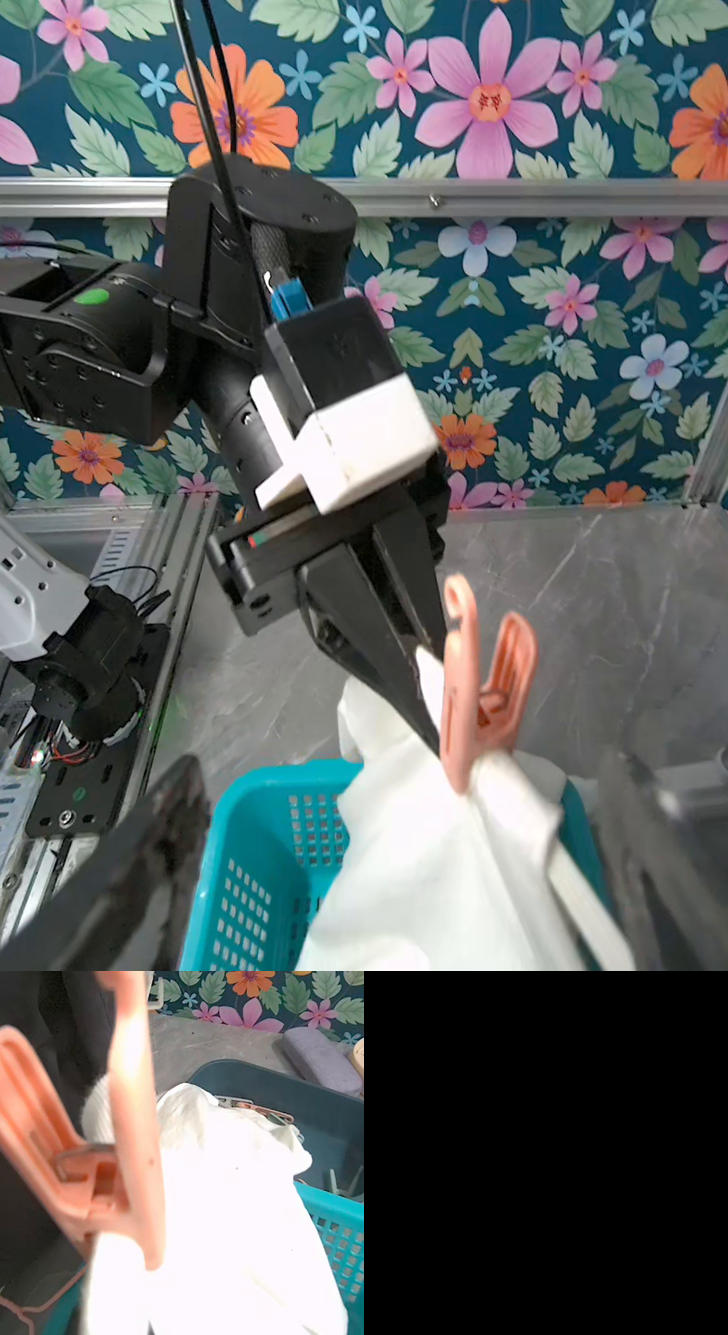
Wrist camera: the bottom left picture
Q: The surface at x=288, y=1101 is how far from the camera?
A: About 61.4 centimetres
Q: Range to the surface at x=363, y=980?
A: About 73.0 centimetres
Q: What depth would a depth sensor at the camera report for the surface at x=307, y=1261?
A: About 38.5 centimetres
